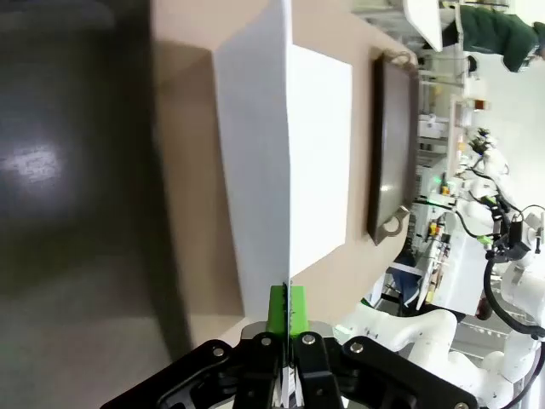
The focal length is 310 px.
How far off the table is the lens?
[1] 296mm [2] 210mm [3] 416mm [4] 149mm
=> [2]
